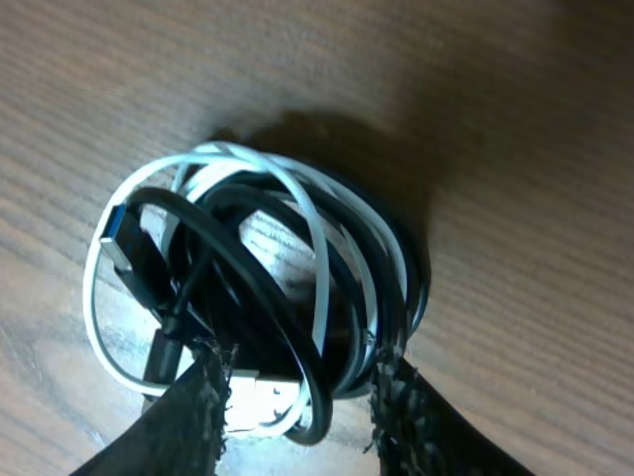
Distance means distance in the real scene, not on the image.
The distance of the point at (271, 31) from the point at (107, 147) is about 2.7in.
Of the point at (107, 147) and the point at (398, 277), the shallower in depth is the point at (398, 277).
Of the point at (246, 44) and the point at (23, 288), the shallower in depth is the point at (246, 44).
